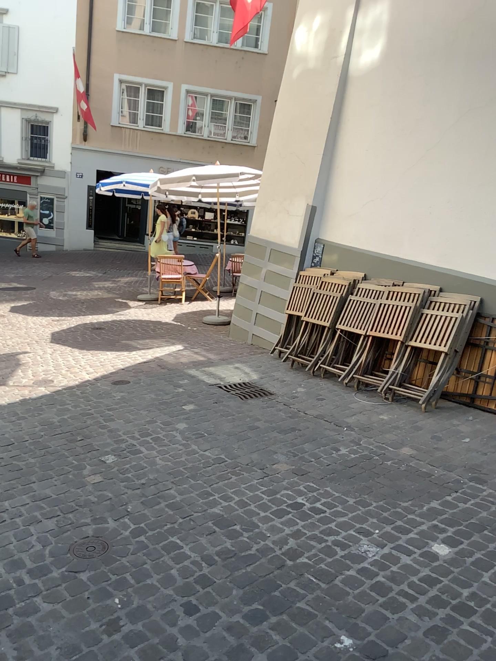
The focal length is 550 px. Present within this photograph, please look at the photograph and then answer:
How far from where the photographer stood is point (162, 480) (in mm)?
3242

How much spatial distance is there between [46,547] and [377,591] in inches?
59.3

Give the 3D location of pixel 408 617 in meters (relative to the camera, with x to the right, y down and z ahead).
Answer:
(0.61, 1.11, 2.12)

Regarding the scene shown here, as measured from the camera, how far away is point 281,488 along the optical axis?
3176mm

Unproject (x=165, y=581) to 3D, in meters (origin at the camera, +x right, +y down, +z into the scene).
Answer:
(-0.36, 1.07, 2.34)

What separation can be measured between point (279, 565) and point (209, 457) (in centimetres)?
123

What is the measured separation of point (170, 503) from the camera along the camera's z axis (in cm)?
297

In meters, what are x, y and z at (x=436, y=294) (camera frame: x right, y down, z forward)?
(1.69, -0.31, 4.97)

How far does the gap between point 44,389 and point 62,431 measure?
104cm

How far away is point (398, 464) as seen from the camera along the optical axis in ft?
11.6

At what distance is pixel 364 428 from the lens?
4.16 metres

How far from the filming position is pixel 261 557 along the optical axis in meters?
2.50

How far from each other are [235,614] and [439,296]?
3.58 m

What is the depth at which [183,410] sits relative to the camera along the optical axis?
14.6 feet

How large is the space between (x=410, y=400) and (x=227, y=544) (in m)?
2.73

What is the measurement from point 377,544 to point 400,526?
225 millimetres

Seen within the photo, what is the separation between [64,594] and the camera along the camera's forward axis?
2.26 metres

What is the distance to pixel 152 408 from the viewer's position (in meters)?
4.48
